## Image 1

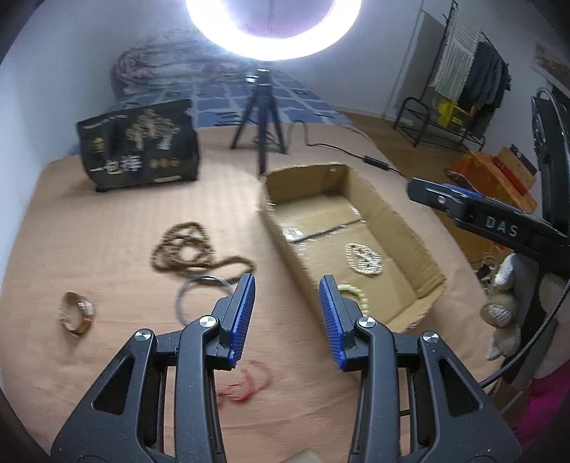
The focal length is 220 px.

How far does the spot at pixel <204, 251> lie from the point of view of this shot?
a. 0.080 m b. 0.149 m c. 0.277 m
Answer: c
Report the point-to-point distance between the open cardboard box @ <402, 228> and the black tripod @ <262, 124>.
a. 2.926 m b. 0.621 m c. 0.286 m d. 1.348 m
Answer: c
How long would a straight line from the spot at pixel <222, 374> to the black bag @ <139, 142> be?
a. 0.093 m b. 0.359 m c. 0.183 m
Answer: b
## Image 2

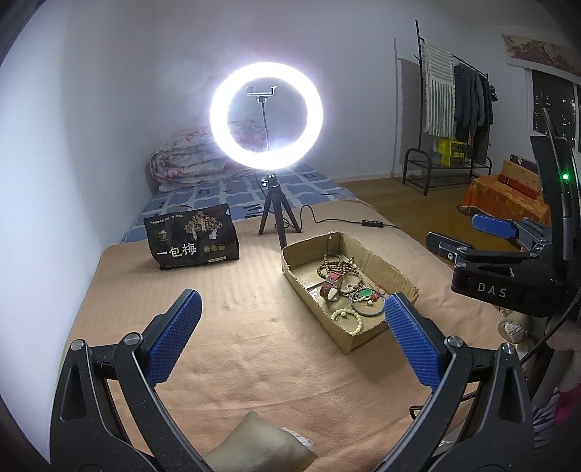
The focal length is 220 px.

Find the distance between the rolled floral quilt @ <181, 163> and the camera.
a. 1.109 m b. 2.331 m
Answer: a
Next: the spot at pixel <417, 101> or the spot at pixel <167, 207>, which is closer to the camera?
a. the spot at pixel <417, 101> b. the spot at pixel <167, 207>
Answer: b
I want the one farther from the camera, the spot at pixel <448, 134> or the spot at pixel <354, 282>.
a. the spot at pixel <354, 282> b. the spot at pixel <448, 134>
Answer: b
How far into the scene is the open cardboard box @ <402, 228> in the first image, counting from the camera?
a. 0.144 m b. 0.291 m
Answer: b
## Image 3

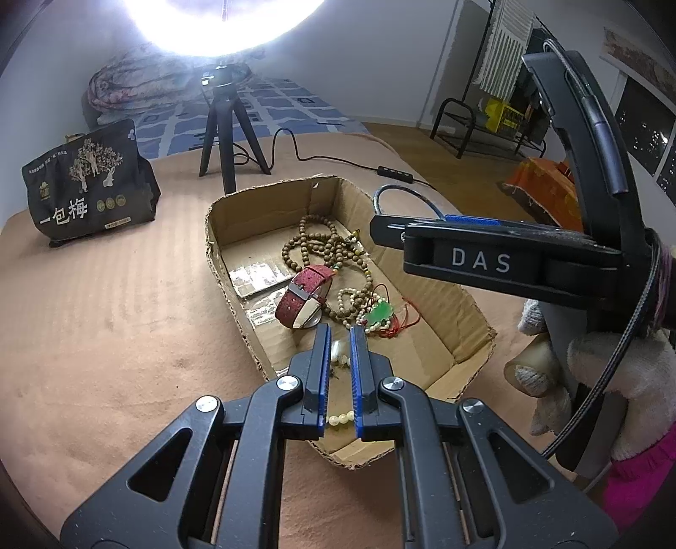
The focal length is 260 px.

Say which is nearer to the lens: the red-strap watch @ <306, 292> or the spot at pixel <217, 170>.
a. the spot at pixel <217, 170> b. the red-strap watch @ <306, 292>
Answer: b
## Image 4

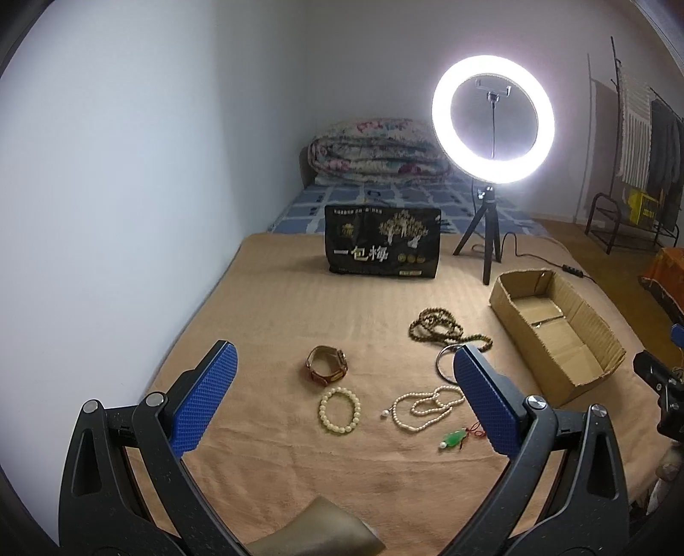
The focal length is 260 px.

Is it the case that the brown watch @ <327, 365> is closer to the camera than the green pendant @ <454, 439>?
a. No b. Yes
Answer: a
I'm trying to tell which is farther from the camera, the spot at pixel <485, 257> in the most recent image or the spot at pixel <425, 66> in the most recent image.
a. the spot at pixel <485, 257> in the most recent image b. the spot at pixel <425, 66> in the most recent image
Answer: b
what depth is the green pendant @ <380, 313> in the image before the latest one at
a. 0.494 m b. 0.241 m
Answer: b
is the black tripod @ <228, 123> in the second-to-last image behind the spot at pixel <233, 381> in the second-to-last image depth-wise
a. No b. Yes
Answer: b
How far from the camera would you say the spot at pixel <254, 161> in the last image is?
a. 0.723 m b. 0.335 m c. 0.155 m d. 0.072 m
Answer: a
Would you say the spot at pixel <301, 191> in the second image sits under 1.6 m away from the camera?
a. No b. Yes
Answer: b
